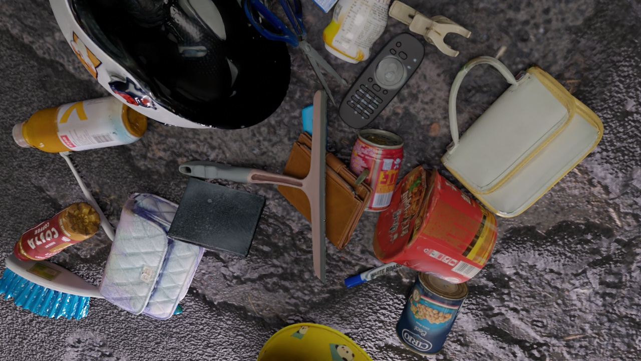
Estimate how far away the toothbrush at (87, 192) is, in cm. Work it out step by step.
Edges: (64, 151), (114, 238)
Real size across the view: about 15.9 cm
Apparent size = sqrt((114 - 64)^2 + (238 - 151)^2) = 100 px
Focal length: about 460 px
Depth = focal length * real size / apparent size = 460 * 15.9 / 100 = 73.1 cm
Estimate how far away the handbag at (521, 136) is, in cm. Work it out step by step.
Edges: (455, 76), (568, 173)
Real size across the view: about 18.2 cm
Apparent size = sqrt((568 - 455)^2 + (173 - 76)^2) = 149 px
Depth = focal length * real size / apparent size = 460 * 18.2 / 149 = 56.2 cm
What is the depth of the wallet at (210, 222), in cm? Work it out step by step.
Edges: (177, 207), (256, 230)
Real size across the view: about 11.9 cm
Apparent size = sqrt((256 - 177)^2 + (230 - 207)^2) = 82 px
Depth = focal length * real size / apparent size = 460 * 11.9 / 82 = 66.8 cm
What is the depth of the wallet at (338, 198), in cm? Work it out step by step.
Edges: (288, 156), (357, 222)
Real size across the view: about 12.6 cm
Apparent size = sqrt((357 - 288)^2 + (222 - 156)^2) = 95 px
Depth = focal length * real size / apparent size = 460 * 12.6 / 95 = 61.0 cm
